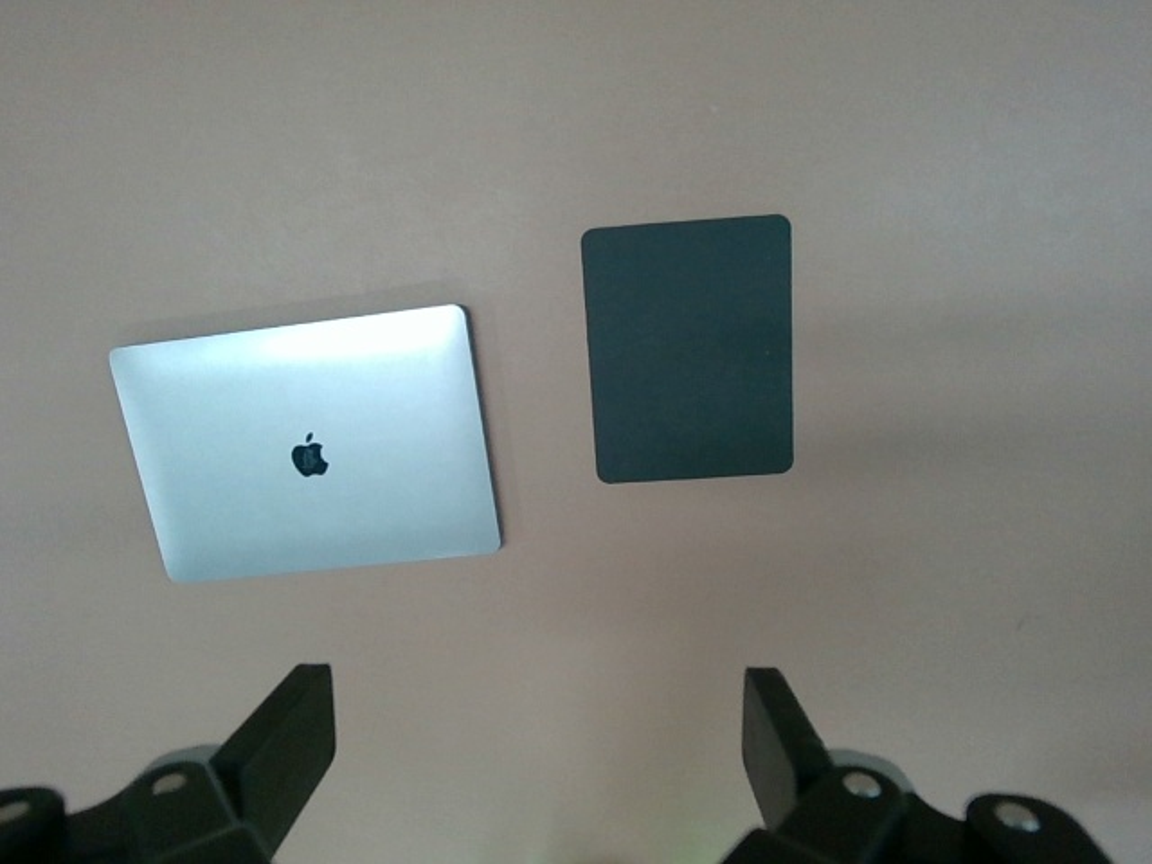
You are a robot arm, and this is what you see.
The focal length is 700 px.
What would a ruler say the silver laptop is, lengthwise, in cm? Tell me briefly.
About 30.6 centimetres, I think.
The silver laptop — how wide is it in reality, in cm? Tell me briefly.
About 21.3 centimetres across.
Say the depth of the silver laptop. [cm] Answer in a sentence.
That's 58.7 centimetres.
